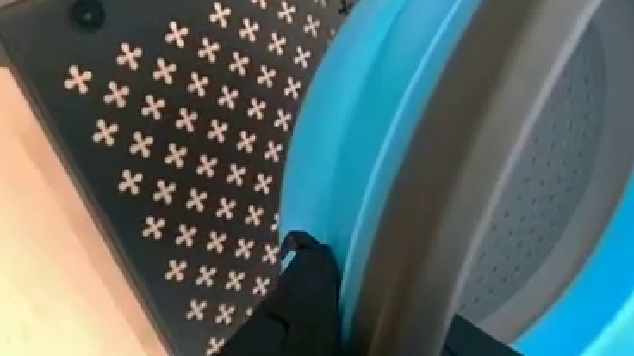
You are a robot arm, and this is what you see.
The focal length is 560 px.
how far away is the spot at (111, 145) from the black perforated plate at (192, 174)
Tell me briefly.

About 2.7 centimetres apart.

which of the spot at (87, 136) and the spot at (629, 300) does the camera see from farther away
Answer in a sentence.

The spot at (629, 300) is deeper.

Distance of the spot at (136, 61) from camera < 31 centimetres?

Yes.

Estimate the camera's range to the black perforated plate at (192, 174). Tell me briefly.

Maybe 16.6 centimetres.

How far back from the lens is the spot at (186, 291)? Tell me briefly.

Roughly 17.1 centimetres from the viewpoint.

